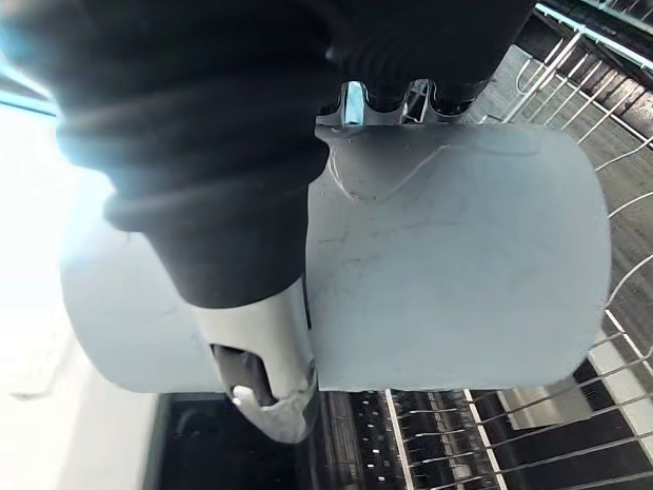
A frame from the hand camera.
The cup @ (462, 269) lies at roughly 0.085 m from the camera.
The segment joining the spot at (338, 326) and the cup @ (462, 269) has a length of 0.036 m.
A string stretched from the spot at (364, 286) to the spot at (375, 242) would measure 0.012 m.
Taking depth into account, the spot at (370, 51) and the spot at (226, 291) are 0.053 m apart.
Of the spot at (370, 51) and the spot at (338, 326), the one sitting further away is the spot at (338, 326).
